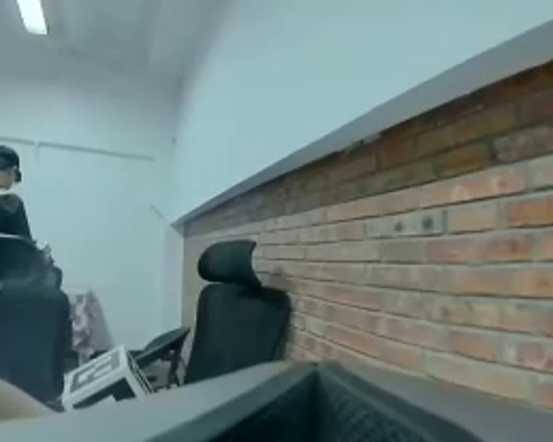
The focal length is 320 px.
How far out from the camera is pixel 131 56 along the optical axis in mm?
3271

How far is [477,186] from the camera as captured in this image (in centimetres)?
53.0

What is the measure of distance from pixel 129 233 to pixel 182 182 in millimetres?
974

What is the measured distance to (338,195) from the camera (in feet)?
3.077

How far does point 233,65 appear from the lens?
1.637 m

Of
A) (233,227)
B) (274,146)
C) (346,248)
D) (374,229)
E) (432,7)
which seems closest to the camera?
(432,7)

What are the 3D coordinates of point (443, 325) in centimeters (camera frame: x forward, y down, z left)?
(57.8, 21.3, -32.7)

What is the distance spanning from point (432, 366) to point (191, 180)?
214.8cm

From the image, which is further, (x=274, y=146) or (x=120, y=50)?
(x=120, y=50)

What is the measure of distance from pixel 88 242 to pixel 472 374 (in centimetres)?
345.6

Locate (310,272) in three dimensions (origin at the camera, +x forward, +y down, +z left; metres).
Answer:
(1.054, 0.171, -0.112)

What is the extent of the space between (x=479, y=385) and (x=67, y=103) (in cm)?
404.4

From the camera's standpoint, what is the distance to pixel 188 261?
9.874 ft

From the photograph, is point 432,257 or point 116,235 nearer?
point 432,257

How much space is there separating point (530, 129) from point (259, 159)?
34.21 inches

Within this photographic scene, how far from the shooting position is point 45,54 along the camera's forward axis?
3004mm

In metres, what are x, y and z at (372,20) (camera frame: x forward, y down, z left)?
(0.613, -0.444, -0.207)

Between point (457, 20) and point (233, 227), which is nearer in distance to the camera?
point (457, 20)

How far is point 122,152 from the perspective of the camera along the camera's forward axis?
3.299 meters

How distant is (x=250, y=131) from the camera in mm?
1265

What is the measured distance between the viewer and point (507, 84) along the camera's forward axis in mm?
468

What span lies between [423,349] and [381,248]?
0.840 ft

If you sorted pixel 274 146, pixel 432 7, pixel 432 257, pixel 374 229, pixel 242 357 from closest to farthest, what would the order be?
pixel 432 7 < pixel 432 257 < pixel 374 229 < pixel 274 146 < pixel 242 357
